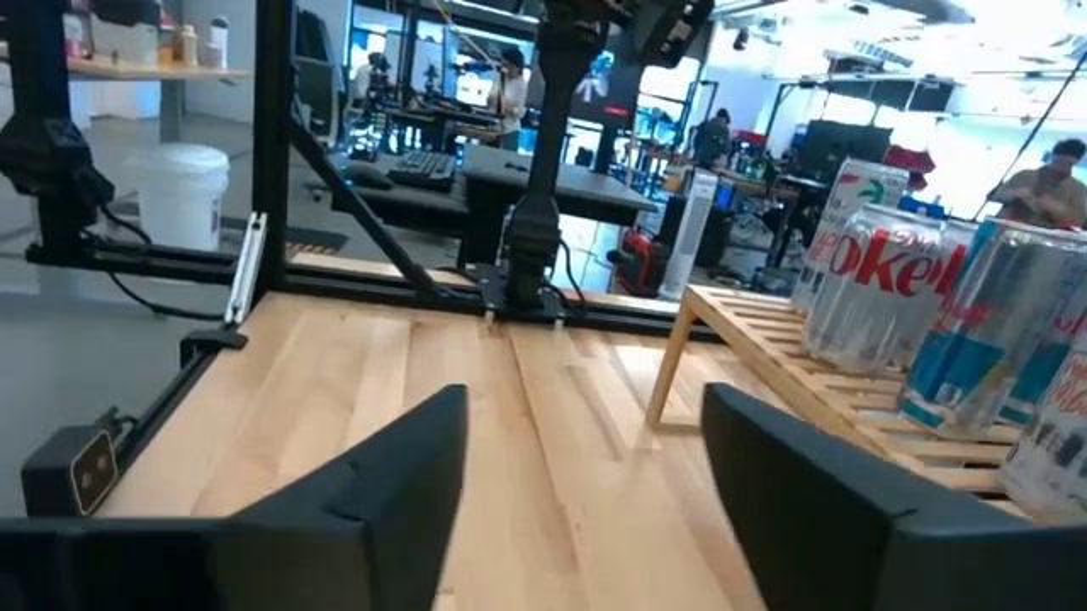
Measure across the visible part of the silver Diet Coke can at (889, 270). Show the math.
True size: about 12.4 cm
Edge pixels: (846, 371), (914, 215)
Size in the image = sqrt((914 - 846)^2 + (371 - 215)^2) = 170 px
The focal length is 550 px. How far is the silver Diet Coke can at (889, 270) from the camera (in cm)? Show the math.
Distance from the camera = focal length * true size / size in the image = 550 * 12.4 / 170 = 40.1 cm
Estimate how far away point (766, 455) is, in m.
0.081
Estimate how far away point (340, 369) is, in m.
0.602
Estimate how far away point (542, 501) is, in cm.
47.1
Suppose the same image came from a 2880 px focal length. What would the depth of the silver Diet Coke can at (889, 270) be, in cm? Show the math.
Distance from the camera = focal length * true size / size in the image = 2880 * 12.4 / 170 = 210.1 cm
